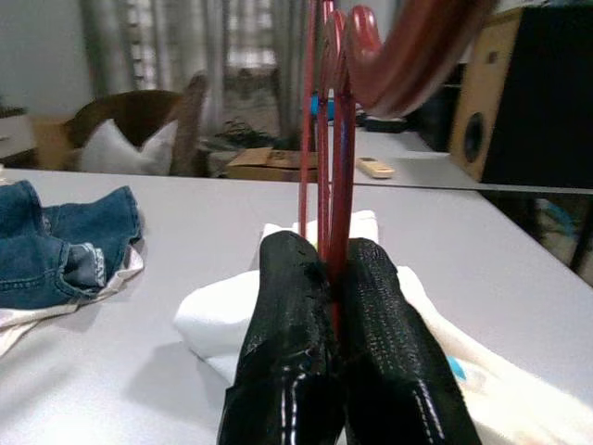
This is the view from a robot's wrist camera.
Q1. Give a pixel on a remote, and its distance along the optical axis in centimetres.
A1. [374, 167], 84.0 cm

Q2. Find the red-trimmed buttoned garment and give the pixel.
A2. I don't see the red-trimmed buttoned garment anywhere in the frame.

